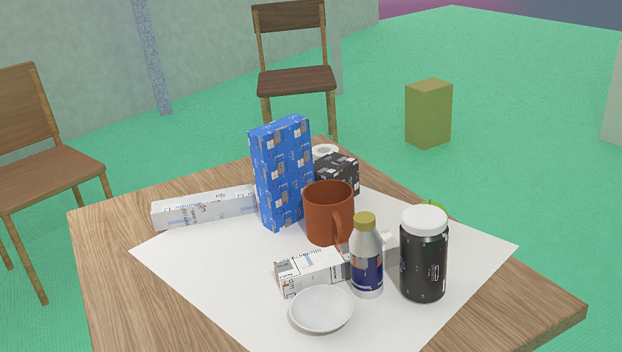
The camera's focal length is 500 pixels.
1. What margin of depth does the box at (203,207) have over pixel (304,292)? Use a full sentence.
Depth-wise, the box at (203,207) exceeds pixel (304,292) by 0.203 m.
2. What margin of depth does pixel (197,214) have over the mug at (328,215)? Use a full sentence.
Depth-wise, pixel (197,214) exceeds the mug at (328,215) by 0.122 m.
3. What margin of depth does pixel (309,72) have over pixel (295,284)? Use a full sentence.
Depth-wise, pixel (309,72) exceeds pixel (295,284) by 2.191 m.
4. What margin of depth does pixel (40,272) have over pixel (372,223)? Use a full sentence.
Depth-wise, pixel (40,272) exceeds pixel (372,223) by 1.543 m.
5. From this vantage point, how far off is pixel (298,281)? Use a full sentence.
The estimated depth of pixel (298,281) from the camera is 0.720 m.
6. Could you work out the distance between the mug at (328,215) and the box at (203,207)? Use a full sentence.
The Euclidean distance from the mug at (328,215) to the box at (203,207) measures 0.255 m.
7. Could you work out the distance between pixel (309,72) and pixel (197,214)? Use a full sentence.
The vector from pixel (309,72) to pixel (197,214) has a length of 2.115 m.
